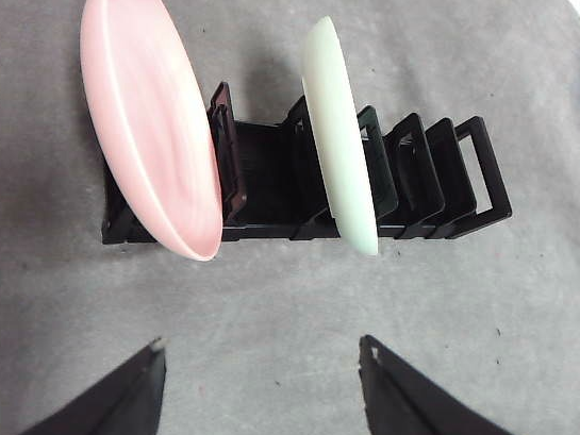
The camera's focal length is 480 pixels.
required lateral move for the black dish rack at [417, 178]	right
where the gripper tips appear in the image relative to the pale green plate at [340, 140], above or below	below
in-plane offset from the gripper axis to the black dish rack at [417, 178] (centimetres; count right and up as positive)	[16.2, -5.1]
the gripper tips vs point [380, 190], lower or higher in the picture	lower
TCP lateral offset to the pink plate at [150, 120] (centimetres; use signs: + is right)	-8.3
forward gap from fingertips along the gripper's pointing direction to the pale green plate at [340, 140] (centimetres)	23.0
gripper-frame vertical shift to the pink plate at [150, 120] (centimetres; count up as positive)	2.7
